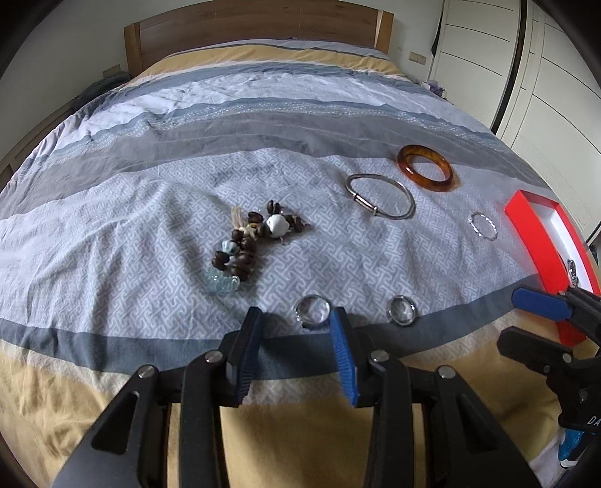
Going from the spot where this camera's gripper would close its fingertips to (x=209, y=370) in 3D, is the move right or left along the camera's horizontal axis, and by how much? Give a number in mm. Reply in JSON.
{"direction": "left", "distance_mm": 30}

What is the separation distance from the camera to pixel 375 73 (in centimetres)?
84.9

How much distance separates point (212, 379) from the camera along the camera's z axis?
6.6 centimetres

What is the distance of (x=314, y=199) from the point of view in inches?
7.16

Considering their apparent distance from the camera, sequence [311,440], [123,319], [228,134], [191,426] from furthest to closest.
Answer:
[228,134], [123,319], [311,440], [191,426]

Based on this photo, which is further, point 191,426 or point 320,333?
point 320,333

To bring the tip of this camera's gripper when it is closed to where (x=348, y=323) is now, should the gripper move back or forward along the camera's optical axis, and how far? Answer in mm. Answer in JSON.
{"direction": "back", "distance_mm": 29}

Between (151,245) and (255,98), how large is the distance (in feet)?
1.217

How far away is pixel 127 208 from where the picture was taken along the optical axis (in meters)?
0.162

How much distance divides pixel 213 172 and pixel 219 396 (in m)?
0.187

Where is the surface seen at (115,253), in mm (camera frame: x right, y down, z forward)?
(-135, 1, 133)

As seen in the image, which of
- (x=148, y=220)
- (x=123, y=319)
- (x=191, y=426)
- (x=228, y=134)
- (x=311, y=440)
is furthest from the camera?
(x=228, y=134)

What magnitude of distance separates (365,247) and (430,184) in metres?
0.135

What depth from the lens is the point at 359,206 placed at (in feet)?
0.610

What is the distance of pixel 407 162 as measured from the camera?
0.753 ft

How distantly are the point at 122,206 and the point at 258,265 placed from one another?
14.6cm

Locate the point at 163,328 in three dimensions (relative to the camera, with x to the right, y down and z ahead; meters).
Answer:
(-0.075, 0.042, 0.109)

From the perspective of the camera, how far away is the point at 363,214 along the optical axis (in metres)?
0.178

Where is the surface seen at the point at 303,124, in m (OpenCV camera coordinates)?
(0.008, -0.173, 0.278)

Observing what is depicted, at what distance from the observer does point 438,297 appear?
0.137 m

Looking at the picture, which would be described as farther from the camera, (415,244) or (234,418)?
(415,244)

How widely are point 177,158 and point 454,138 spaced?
0.468m

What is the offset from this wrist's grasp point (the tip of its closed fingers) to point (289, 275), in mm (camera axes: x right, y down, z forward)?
(-5, -21, 6)

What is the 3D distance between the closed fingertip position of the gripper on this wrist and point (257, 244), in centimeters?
5.0

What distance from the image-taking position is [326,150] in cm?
23.2

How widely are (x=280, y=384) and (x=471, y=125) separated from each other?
819 millimetres

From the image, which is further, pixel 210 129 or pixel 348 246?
pixel 210 129
